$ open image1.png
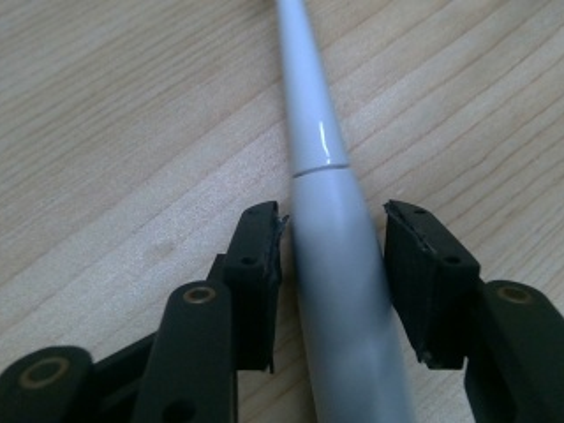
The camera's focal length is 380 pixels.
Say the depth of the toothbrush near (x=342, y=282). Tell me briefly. 8.3 cm from the camera.
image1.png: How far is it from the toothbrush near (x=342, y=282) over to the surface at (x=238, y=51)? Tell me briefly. Roughly 7.7 cm in a straight line.
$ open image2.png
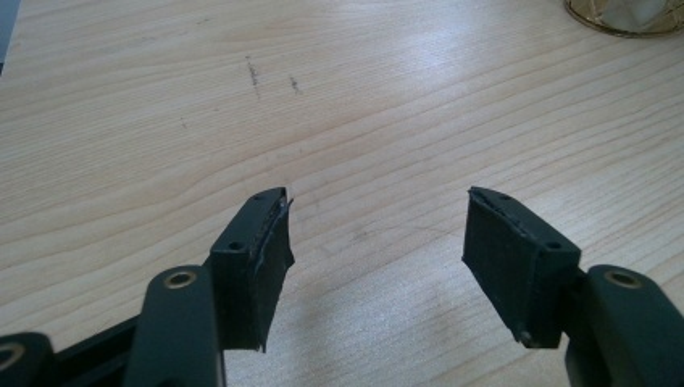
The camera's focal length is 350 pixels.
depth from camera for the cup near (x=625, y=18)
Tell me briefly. Roughly 19.1 cm from the viewpoint.
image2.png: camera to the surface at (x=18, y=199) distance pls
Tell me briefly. 16.5 cm or so.
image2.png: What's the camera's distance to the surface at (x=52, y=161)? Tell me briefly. Around 17.7 cm.
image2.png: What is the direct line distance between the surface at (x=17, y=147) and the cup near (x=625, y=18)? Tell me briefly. Approximately 33.7 cm.
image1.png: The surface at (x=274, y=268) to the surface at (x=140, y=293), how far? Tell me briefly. About 5.1 cm apart.
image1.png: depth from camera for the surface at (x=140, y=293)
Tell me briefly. The depth is 11.1 cm.
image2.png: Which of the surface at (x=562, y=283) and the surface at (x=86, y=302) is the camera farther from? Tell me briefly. The surface at (x=86, y=302), it's more distant.
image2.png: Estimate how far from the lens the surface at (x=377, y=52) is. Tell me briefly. Maybe 20.7 cm.
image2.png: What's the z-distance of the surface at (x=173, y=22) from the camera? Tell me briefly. 24.2 cm.
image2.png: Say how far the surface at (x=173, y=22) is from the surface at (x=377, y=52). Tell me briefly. Around 14.7 cm, point to point.
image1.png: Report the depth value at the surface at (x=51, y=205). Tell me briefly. Somewhere near 11.3 cm.
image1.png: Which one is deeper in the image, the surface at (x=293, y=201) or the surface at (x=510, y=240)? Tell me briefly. The more distant is the surface at (x=510, y=240).
